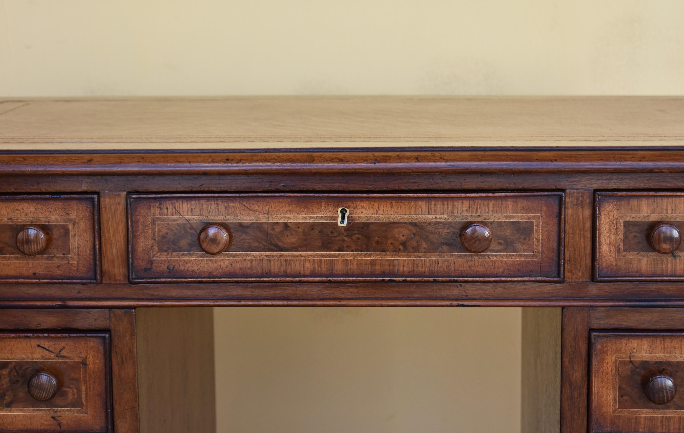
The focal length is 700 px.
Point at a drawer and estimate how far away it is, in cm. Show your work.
Position in the image: (344, 237)
Endpoints: (132, 237), (559, 237)
Size in the image = 559 - 132 = 427 px
True size ≈ 51.5 cm
Distance = focal length * true size / size in the image = 700 * 51.5 / 427 = 84.4 cm
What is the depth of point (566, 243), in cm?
83.1
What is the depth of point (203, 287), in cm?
85.5
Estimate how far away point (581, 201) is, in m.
0.82
